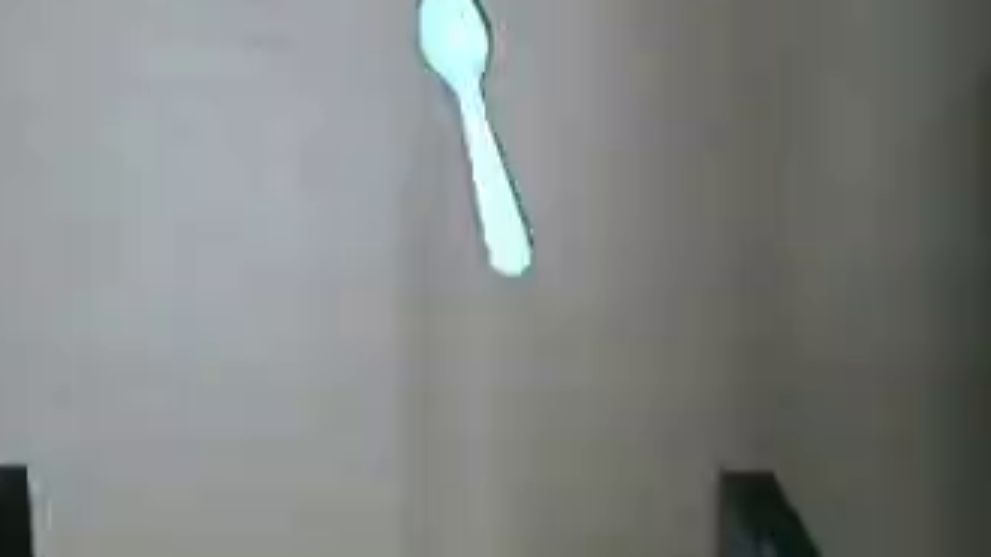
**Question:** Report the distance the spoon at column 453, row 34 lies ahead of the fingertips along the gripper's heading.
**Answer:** About 44.2 cm.

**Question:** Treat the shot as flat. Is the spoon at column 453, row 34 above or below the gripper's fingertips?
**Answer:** Above.

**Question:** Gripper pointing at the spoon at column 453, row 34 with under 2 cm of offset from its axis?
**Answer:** No.

